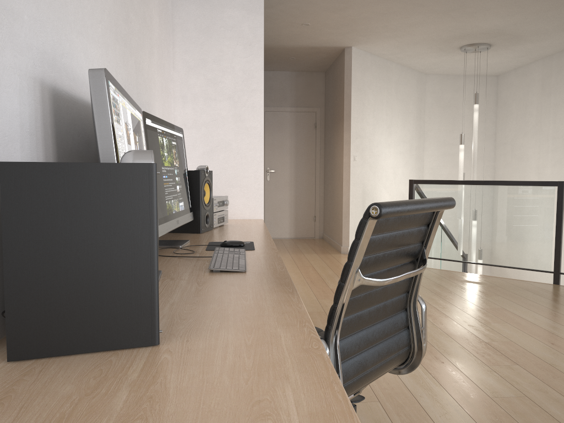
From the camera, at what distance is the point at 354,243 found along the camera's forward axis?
1.17m

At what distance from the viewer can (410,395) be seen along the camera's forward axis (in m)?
2.34

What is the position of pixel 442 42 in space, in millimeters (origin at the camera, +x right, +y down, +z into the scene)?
(1984, -2100, 6057)

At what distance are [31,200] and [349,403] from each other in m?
0.58

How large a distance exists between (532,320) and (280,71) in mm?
5530

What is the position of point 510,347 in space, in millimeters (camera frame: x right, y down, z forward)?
(1402, 837, 3000)

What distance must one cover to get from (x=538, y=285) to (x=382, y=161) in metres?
2.92

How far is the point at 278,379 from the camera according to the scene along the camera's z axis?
2.41 ft

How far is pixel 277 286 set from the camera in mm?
1343

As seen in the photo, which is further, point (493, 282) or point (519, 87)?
point (519, 87)

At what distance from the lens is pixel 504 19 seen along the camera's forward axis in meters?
5.17

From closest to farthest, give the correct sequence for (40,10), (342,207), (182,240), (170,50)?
(40,10), (182,240), (170,50), (342,207)

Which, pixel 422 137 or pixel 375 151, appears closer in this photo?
pixel 375 151

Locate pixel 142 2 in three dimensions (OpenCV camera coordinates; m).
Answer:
(-0.64, -0.96, 2.24)

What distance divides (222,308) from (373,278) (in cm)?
38

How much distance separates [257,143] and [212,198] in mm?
737

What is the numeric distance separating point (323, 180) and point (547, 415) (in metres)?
6.02

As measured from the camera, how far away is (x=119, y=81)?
1.80m

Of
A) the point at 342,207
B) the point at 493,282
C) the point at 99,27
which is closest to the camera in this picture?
the point at 99,27

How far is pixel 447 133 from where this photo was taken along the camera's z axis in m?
8.10

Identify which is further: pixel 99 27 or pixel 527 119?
pixel 527 119

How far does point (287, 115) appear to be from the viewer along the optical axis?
7.87 meters

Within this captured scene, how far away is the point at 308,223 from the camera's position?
316 inches
